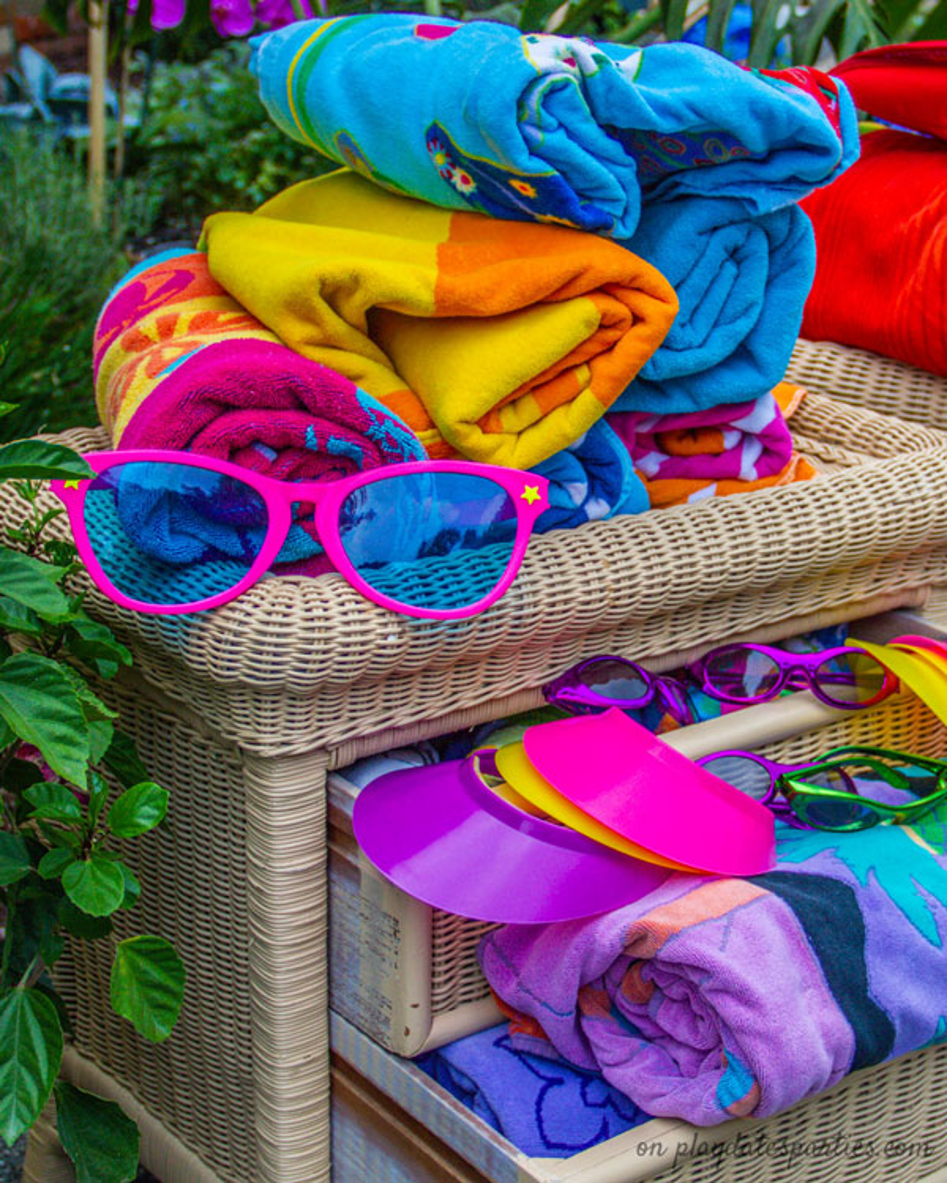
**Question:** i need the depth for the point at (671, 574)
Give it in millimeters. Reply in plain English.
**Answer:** The distance between the camera and the point at (671, 574) comes out to 1185mm.

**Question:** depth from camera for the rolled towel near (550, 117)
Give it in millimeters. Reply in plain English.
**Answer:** The camera is separated from the rolled towel near (550, 117) by 1099mm.

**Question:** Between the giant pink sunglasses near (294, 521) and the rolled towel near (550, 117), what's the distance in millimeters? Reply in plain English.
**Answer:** The giant pink sunglasses near (294, 521) and the rolled towel near (550, 117) sit about 266mm from each other.

